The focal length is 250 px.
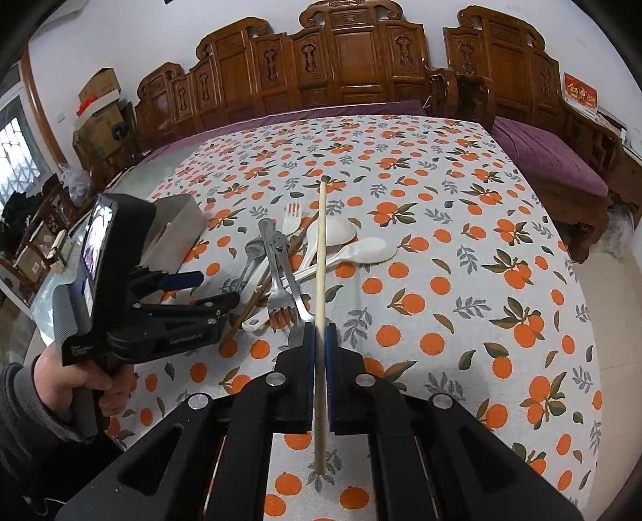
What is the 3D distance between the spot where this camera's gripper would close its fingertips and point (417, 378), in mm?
100

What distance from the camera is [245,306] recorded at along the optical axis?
24.5cm

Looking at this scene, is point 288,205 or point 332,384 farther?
point 288,205

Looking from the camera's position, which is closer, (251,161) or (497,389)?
(497,389)

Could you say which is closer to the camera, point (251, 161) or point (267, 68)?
point (251, 161)

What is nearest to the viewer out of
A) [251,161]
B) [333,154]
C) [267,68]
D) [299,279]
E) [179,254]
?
[299,279]

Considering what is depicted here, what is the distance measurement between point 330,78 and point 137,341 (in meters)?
1.344

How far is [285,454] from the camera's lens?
15.0cm

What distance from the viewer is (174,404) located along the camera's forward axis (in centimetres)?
18.6

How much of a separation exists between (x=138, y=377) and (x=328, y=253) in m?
0.267

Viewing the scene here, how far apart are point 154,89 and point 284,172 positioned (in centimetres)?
182.0

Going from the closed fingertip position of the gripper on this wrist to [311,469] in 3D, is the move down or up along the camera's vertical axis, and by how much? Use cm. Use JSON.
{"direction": "down", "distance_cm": 11.2}

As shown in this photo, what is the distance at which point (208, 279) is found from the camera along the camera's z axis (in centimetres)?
28.1

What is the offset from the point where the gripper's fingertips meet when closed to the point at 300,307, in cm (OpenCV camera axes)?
(-1.8, -0.2, 9.9)

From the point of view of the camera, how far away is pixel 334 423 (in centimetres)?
6.6

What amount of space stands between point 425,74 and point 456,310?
3.808ft

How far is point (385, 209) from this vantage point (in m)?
0.302

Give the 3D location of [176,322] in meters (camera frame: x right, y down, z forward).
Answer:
(-0.104, 0.038, 0.156)

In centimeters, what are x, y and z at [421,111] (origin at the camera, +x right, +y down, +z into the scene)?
(44.0, -69.0, 84.1)

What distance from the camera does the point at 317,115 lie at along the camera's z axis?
97.2cm

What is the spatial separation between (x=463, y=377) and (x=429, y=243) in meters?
0.149

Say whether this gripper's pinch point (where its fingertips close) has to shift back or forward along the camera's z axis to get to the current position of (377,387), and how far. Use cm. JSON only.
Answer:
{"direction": "back", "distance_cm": 5.4}

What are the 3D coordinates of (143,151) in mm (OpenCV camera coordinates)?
(-1492, -1009, 1513)

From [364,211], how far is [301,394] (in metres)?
0.266

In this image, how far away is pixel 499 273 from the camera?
21.1 centimetres

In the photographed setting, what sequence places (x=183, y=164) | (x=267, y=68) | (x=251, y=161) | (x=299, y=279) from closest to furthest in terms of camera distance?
(x=299, y=279)
(x=251, y=161)
(x=183, y=164)
(x=267, y=68)

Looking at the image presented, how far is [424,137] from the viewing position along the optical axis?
43.1 centimetres
